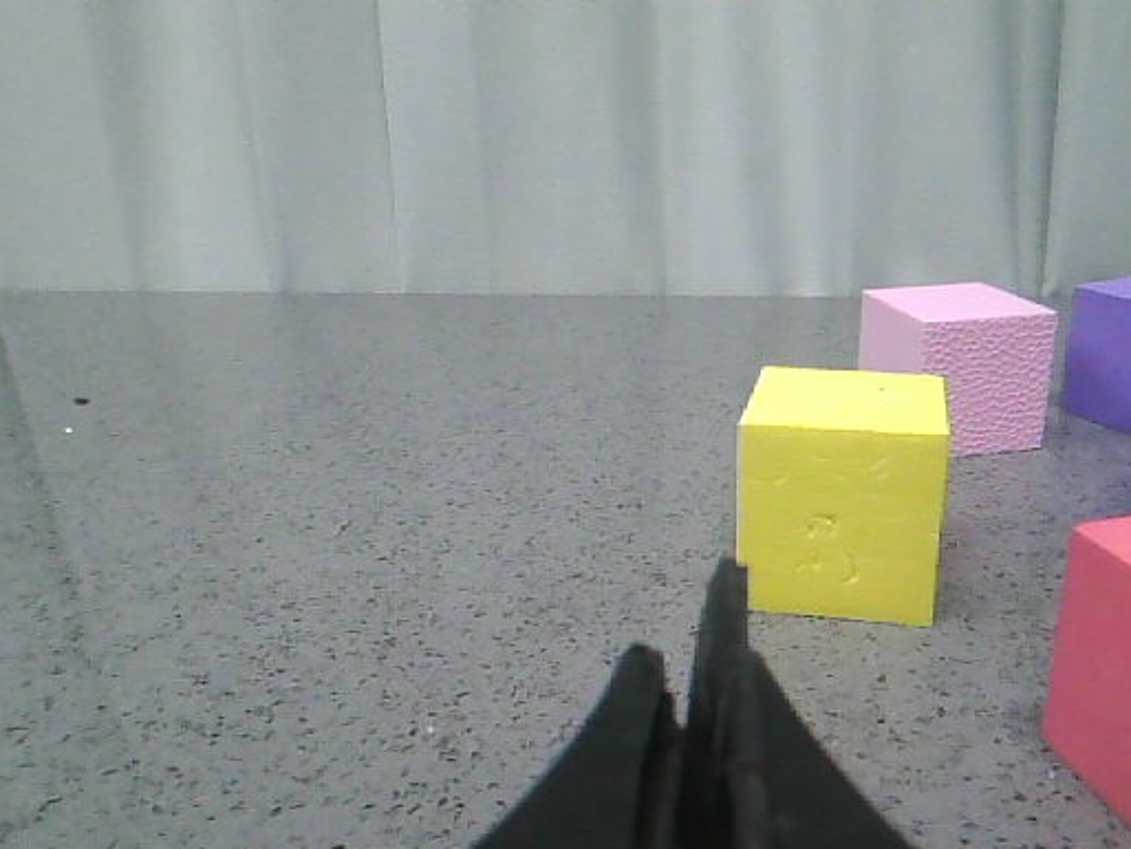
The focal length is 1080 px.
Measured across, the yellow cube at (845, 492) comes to 6.0 centimeters.
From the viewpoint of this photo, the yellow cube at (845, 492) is 31.3 centimeters away.
